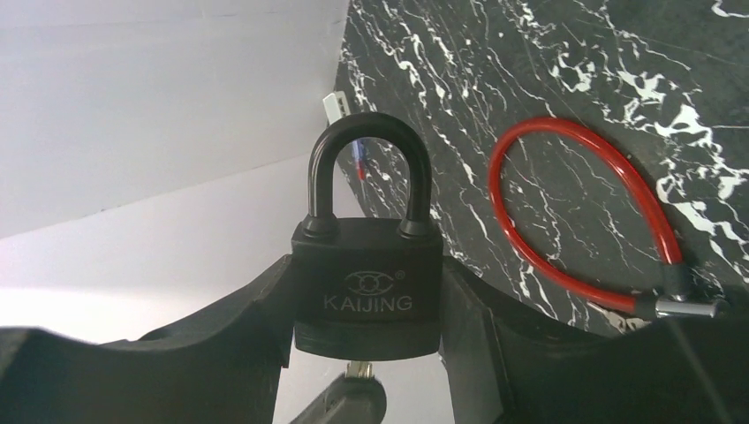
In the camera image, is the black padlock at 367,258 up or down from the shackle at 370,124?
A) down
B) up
A)
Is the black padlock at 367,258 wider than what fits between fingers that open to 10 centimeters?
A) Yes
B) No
B)
